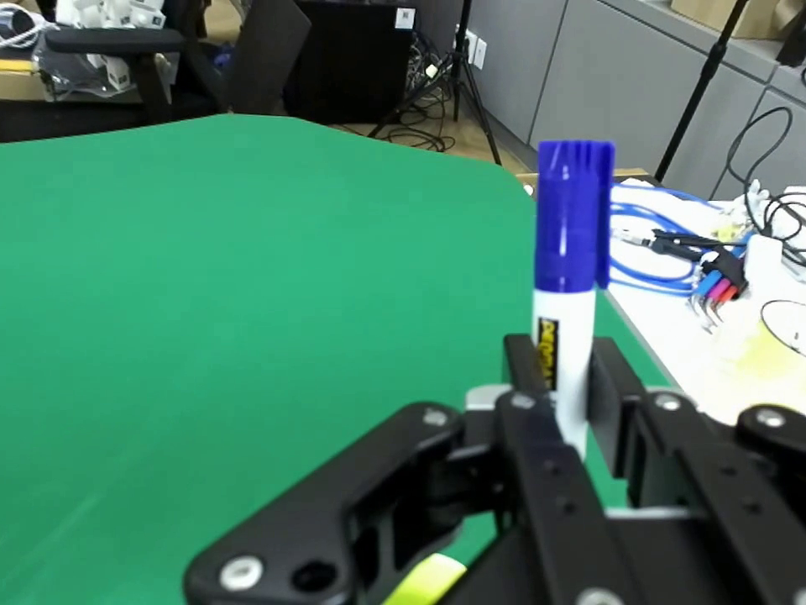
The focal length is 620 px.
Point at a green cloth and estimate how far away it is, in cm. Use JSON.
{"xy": [219, 282], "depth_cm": 58.7}
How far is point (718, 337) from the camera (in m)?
0.685
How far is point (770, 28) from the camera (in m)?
1.723
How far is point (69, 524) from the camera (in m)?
0.387
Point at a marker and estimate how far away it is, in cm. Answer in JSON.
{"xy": [573, 160], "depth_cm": 15.5}
